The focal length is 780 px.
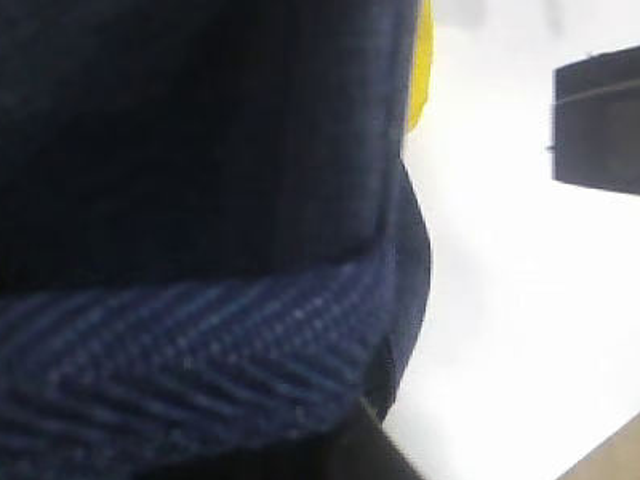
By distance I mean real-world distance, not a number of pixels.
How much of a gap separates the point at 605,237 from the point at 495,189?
0.064 meters

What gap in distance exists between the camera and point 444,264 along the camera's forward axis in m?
0.345

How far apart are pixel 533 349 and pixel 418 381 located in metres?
0.061

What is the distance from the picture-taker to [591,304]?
37.8cm

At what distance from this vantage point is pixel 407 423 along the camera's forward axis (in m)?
0.337

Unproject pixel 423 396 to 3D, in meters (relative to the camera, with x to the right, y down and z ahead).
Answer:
(0.043, 0.066, 0.341)

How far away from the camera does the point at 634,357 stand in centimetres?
38.8

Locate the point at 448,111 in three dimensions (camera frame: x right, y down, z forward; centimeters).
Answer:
(5.6, -5.7, 34.7)

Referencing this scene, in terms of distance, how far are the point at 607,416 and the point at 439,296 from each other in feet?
0.348

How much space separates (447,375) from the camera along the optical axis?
0.346 m

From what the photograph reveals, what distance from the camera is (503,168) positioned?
35.9 centimetres

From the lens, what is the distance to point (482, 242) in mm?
354

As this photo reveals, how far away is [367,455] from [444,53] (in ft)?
0.928

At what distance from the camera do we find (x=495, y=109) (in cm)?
35.7

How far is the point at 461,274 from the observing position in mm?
350

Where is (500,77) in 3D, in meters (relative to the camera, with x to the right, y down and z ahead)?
(0.081, -0.073, 0.358)
